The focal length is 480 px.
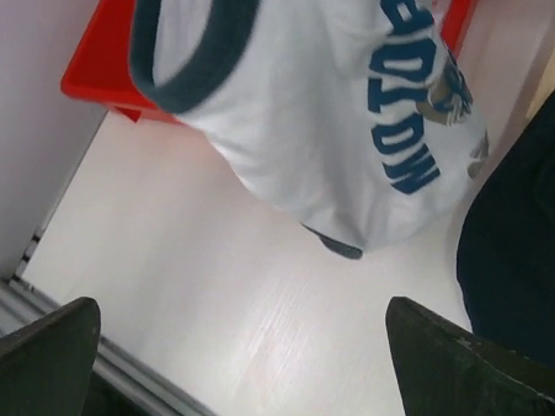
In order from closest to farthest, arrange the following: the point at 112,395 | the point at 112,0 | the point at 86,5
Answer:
the point at 112,395, the point at 112,0, the point at 86,5

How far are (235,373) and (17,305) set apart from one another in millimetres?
324

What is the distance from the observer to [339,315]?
0.413 metres

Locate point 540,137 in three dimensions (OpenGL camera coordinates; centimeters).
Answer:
(17.2, 4.6, -32.6)

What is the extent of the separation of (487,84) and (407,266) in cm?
17.8

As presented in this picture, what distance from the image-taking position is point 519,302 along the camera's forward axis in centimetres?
31.4

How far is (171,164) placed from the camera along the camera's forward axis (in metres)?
0.561

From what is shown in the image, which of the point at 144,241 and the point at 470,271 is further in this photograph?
the point at 144,241

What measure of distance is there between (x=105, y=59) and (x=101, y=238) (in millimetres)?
226

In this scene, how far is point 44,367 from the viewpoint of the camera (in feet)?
0.341

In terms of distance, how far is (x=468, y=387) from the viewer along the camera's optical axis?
0.095 meters

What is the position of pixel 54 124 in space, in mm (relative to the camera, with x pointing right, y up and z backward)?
(-311, 116, -668)

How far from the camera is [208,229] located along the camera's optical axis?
505 mm

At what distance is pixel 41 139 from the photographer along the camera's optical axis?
2.158ft

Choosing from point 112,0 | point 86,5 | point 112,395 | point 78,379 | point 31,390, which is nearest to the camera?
point 31,390

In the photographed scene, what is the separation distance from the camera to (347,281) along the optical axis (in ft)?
1.382

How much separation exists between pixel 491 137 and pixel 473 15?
0.130 m

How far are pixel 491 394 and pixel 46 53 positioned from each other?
687 mm

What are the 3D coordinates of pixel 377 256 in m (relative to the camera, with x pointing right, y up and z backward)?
(0.086, -0.042, -0.419)

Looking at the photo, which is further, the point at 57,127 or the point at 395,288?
the point at 57,127

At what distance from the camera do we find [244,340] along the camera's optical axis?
442 mm

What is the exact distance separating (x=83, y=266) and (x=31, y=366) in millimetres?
502

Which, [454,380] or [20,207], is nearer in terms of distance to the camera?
[454,380]
